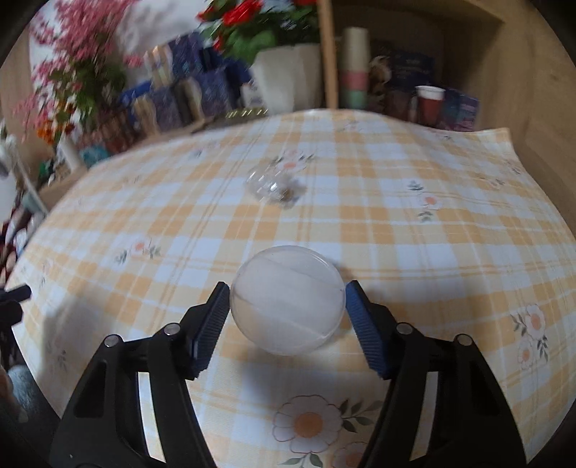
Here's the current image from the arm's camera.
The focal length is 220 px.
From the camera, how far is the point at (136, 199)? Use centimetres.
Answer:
roughly 27.9 centimetres
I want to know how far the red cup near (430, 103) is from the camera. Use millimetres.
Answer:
roughly 360 millimetres
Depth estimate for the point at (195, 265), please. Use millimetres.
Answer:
roughly 180 millimetres
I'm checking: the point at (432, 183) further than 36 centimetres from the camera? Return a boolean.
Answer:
false
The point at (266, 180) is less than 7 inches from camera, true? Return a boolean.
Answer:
false
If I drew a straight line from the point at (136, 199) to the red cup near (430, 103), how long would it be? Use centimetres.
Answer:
roughly 60.5 centimetres
